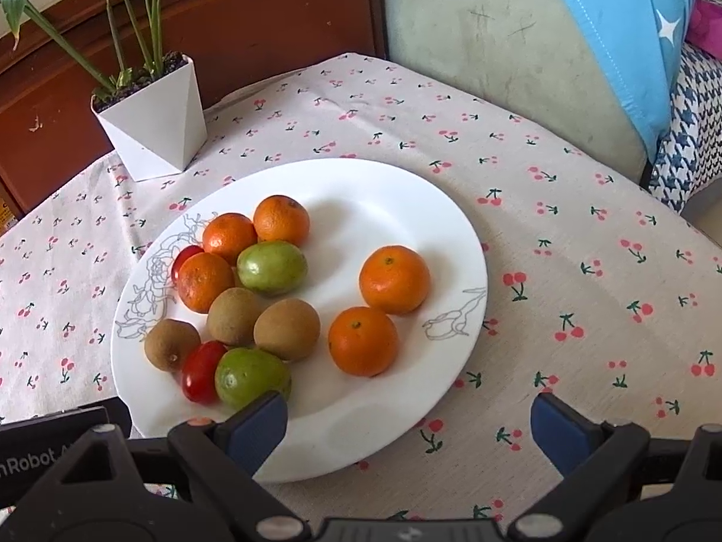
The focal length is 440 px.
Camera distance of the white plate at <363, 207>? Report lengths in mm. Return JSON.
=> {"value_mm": 257}
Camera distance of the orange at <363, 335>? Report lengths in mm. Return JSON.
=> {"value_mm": 176}
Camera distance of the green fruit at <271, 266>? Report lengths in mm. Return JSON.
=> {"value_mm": 208}
